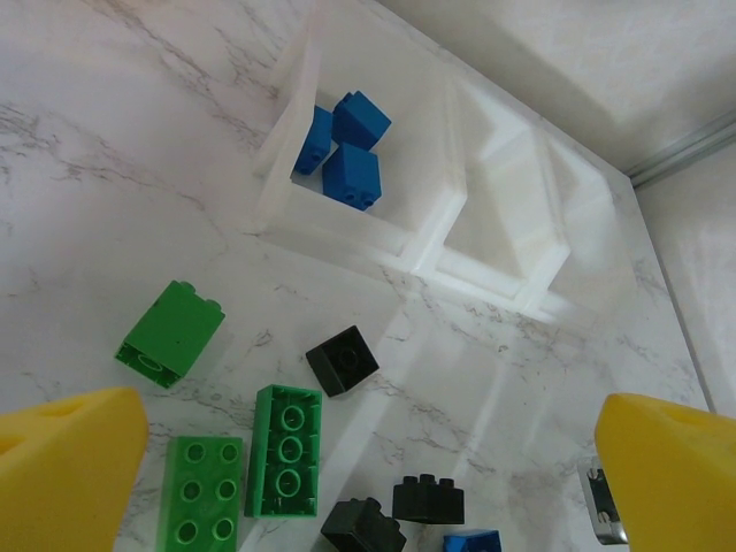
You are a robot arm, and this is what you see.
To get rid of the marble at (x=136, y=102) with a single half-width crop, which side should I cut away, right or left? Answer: left
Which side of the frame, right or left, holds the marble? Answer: left
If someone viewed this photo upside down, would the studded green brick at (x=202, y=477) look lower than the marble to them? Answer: no
